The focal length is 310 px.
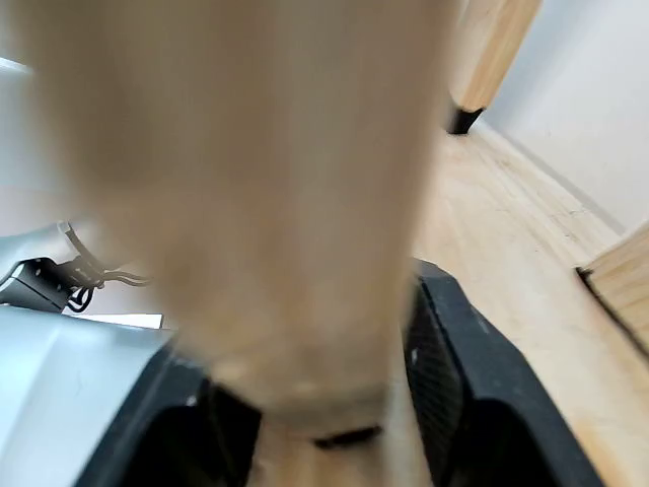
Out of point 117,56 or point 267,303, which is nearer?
point 117,56

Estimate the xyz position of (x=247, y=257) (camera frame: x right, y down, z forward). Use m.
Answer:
(-0.014, 0.001, 0.053)

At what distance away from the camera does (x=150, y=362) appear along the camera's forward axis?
0.061m

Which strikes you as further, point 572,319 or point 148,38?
point 572,319

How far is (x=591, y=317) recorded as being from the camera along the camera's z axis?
0.114 metres

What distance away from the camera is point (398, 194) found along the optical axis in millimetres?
53

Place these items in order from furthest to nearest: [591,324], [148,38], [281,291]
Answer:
[591,324]
[281,291]
[148,38]

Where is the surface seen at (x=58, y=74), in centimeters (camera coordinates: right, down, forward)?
(-3.4, -2.2, 3.8)

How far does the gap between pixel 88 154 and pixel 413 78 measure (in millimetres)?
45

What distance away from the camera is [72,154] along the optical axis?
0.042 m

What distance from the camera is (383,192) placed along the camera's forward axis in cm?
5.1

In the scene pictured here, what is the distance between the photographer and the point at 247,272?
54 millimetres

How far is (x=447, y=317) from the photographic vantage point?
0.206ft

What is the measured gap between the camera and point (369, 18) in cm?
3.8

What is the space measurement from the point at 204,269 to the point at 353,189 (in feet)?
0.095

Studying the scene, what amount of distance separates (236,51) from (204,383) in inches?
2.09

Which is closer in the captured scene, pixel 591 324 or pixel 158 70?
pixel 158 70

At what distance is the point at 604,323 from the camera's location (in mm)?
110

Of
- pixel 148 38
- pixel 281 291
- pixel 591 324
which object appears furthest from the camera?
pixel 591 324

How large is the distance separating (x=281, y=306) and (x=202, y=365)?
0.062 feet

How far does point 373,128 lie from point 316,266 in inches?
0.99

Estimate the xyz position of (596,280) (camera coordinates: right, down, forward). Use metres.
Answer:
(0.101, 0.011, 0.117)
